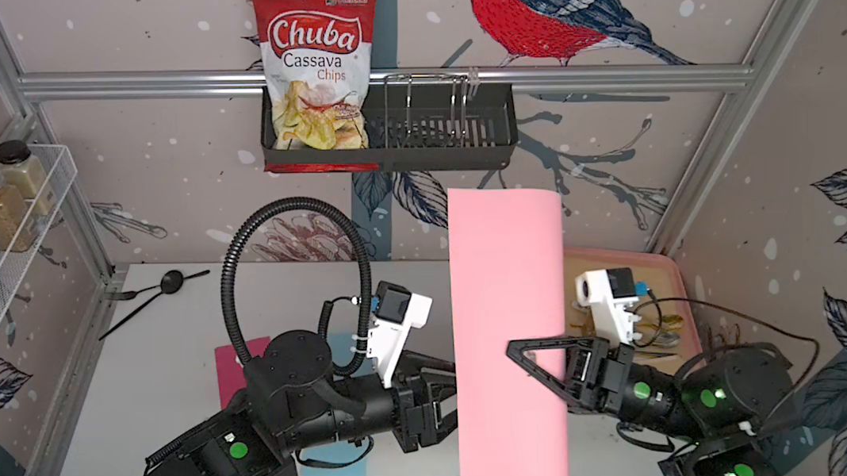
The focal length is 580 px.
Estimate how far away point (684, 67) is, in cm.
97.0
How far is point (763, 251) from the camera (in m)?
0.94
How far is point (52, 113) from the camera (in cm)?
100.8
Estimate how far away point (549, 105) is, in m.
1.03
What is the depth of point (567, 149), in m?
1.11
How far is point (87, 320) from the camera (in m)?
1.21
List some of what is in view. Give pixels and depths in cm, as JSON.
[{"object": "Chuba cassava chips bag", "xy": [316, 44], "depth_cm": 83.2}]
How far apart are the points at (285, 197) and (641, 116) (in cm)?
88.6
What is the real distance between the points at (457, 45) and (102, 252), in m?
0.82
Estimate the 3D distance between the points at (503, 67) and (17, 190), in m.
0.78
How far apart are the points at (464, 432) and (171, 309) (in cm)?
81.7
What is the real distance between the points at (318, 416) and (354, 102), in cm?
55.4
